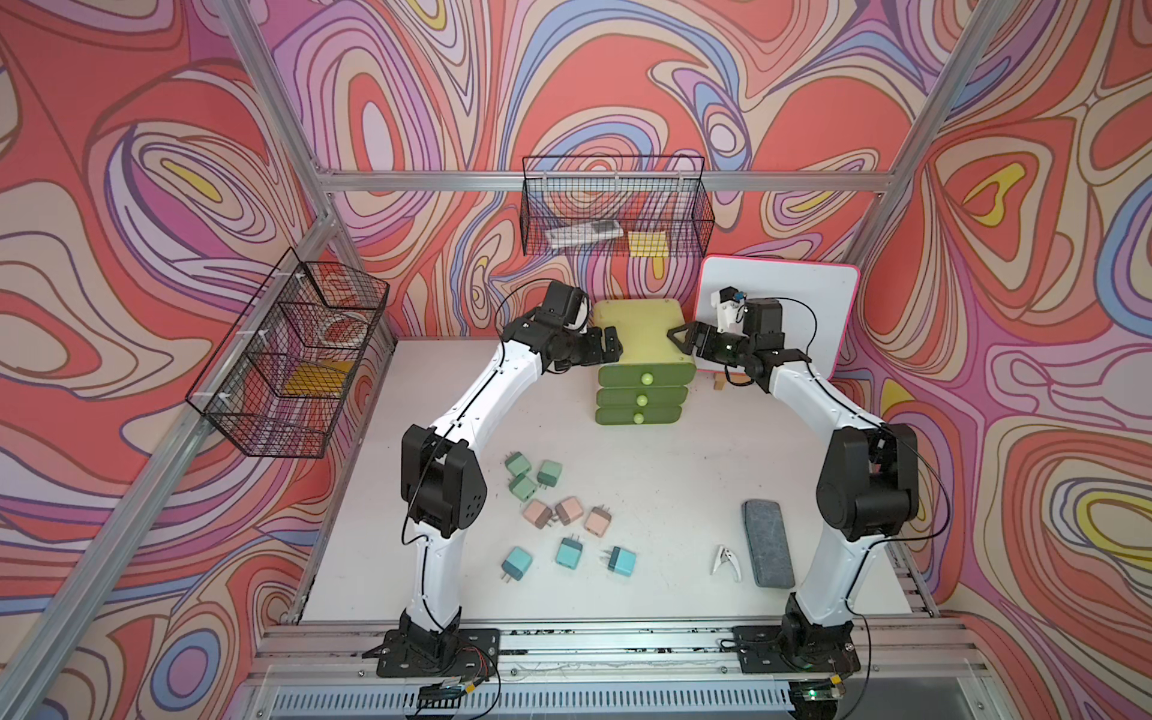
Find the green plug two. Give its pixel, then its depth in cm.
(549, 470), 95.5 cm
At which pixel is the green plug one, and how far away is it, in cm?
(517, 463), 96.1 cm
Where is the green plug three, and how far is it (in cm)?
(521, 486), 92.3 cm
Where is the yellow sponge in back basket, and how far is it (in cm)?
(643, 239), 92.0 cm
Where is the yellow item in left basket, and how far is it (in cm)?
(317, 378), 72.9 cm
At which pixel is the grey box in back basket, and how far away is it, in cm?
(572, 233), 90.3 cm
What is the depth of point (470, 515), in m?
0.563
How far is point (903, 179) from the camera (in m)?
0.889
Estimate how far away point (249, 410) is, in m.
0.704
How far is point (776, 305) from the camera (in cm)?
73.3
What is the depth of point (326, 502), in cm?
97.2
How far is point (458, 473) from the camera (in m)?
0.506
